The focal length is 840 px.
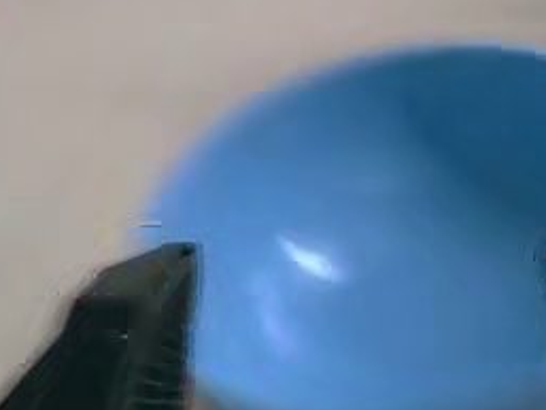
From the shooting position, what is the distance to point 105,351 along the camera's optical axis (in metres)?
0.07

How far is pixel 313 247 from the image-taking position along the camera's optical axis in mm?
247

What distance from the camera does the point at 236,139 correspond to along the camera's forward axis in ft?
0.79

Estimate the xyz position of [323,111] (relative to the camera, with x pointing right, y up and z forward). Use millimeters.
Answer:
(15, 27, 249)

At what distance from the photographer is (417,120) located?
0.811 ft

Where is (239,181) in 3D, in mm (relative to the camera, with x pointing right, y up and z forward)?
(-9, 7, 241)

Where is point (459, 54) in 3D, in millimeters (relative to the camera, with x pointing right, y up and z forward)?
(53, 43, 236)

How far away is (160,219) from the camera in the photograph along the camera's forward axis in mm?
221

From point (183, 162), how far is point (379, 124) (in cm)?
5.9

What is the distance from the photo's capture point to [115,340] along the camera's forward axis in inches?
2.95

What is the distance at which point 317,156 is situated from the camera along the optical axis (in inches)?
9.84

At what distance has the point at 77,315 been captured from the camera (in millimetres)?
80

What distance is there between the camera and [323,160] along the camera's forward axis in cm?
25.0
